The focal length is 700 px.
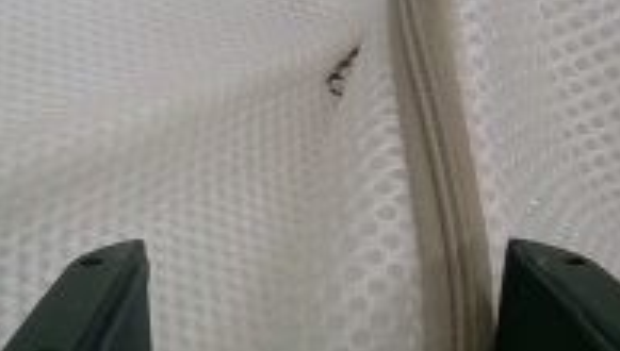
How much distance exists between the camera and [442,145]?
0.367 ft

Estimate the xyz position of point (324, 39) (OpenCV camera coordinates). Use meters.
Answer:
(0.004, -0.043, 0.231)

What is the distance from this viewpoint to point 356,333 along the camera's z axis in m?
0.095

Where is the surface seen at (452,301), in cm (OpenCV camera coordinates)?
(2.0, 1.8, 9.8)

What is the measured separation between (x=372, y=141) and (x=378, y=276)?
2.9 centimetres

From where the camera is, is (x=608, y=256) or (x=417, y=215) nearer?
(x=417, y=215)

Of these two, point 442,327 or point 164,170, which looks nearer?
point 442,327

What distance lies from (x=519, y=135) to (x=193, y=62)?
4.29 inches

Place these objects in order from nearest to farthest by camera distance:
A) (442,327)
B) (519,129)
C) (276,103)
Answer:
(442,327) < (519,129) < (276,103)

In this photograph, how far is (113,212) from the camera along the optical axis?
0.149 meters

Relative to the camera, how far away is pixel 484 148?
4.31 inches

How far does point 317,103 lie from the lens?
0.213m

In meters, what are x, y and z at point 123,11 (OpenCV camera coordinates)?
(-0.055, -0.048, 0.205)

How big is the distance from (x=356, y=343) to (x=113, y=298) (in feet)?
0.110

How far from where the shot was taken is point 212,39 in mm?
212

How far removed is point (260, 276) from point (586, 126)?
7.4cm

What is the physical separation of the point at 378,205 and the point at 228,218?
64 millimetres

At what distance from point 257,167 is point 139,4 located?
0.065m

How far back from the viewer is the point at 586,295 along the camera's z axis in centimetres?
8.1

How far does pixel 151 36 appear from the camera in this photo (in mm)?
202

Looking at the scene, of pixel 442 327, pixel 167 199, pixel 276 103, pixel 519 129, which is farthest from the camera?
pixel 276 103

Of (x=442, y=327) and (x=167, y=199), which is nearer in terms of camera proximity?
(x=442, y=327)

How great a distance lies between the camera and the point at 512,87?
0.125 metres
